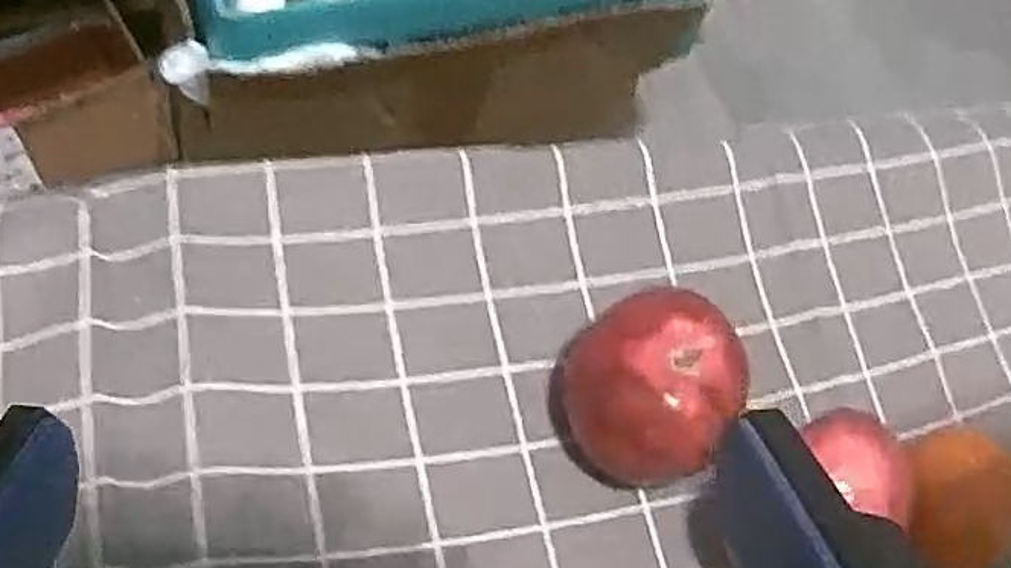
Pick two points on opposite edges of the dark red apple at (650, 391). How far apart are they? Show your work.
Real size ≈ 7.0 cm
Opposite edges: (584, 458), (726, 316)
Apparent size = sqrt((726 - 584)^2 + (458 - 316)^2) = 201 px
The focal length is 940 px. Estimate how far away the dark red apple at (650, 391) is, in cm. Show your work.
Depth = focal length * real size / apparent size = 940 * 7.0 / 201 = 32.7 cm
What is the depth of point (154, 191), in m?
0.374
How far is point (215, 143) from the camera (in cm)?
58.6
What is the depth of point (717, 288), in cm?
38.3
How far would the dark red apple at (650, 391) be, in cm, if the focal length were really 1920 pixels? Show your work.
Depth = focal length * real size / apparent size = 1920 * 7.0 / 201 = 66.9 cm
